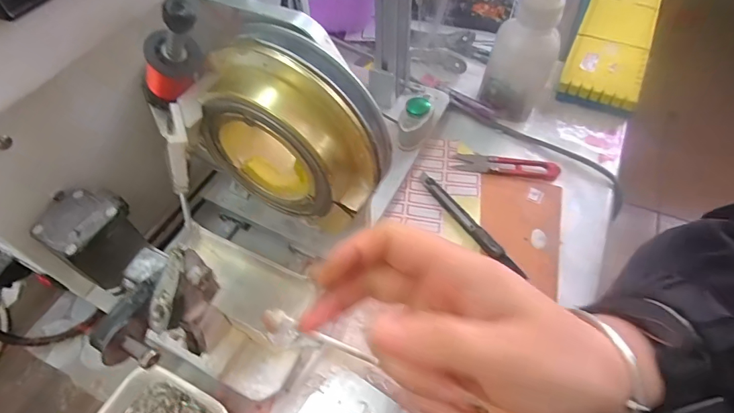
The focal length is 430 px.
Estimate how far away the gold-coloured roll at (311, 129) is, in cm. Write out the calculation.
Edge pixels: (211, 57), (380, 183)
Actual size parallel to the image plane ≈ 11.8 cm
Size in the image = √((380 − 211)² + (183 − 57)²) = 211 px
Distance = focal length × actual size ÷ size in the image = 430 × 11.8 ÷ 211 = 24.0 cm
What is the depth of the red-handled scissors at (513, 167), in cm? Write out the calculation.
Edge pixels: (454, 158), (561, 170)
Actual size parallel to the image plane ≈ 10.6 cm
Size in the image = √((561 − 454)² + (170 − 158)²) = 108 px
Distance = focal length × actual size ÷ size in the image = 430 × 10.6 ÷ 108 = 42.2 cm
